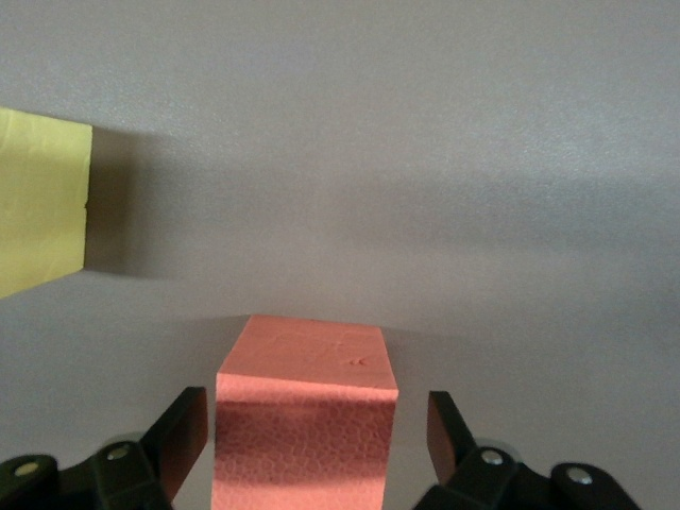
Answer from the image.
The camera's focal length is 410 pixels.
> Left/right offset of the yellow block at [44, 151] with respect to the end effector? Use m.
left: 0.098
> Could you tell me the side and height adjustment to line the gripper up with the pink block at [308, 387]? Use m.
left: 0.001; up: 0.024
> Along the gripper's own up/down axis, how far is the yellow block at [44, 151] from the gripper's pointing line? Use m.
up: 0.103
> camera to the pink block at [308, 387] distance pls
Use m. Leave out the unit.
0.132
